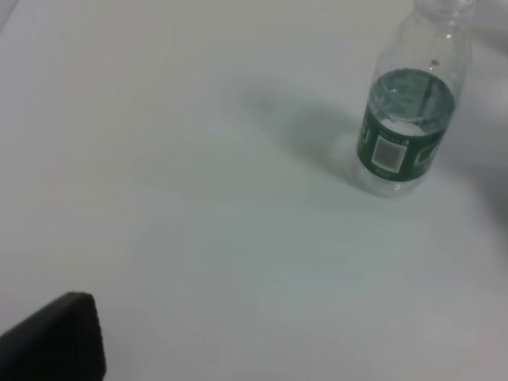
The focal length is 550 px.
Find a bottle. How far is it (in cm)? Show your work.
Pixel: (423, 66)
Opposite edges: (375, 73), (458, 97)
Size in the image = √((458 − 375)² + (97 − 73)²) = 86 px
Actual size ≈ 5.4 cm
Depth = focal length × actual size ÷ size in the image = 550 × 5.4 ÷ 86 = 34.5 cm
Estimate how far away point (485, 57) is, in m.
0.520
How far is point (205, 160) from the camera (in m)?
0.427
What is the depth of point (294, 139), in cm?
44.6
